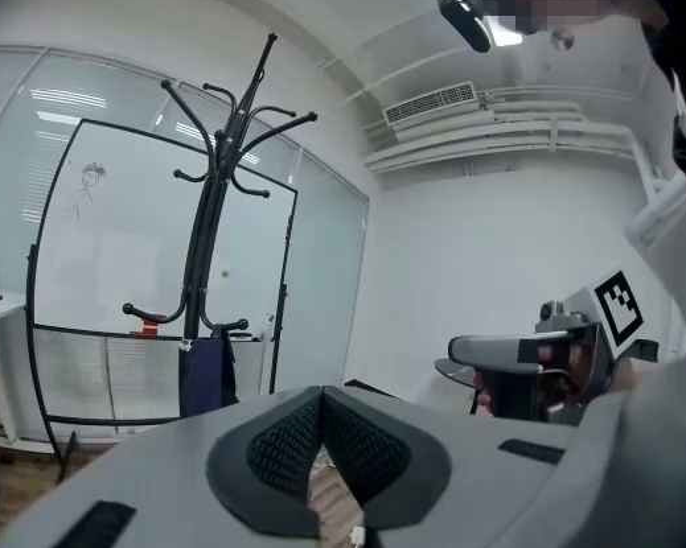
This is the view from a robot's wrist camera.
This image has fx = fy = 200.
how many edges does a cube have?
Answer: twelve edges
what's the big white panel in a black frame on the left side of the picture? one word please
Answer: whiteboard
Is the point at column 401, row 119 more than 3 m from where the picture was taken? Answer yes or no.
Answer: no
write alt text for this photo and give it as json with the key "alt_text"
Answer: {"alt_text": "fisheye view over a gripper's dark jaws toward a black coat rack, a whiteboard and white pipes near the ceiling"}
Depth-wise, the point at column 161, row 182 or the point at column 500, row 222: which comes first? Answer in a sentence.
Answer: The point at column 161, row 182 is closer.
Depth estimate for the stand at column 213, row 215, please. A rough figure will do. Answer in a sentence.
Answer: It's roughly 0.4 m from the lens.
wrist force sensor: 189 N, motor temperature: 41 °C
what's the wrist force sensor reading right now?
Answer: the wrist force sensor reads 189 N.
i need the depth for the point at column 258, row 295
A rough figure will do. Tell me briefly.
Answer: Roughly 1.0 m.
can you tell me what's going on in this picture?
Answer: a wide-angle view from a gripper in an office-like room, with a black coat rack in front of a whiteboard, glass panels behind it, and another device with a black and white marker on the right.
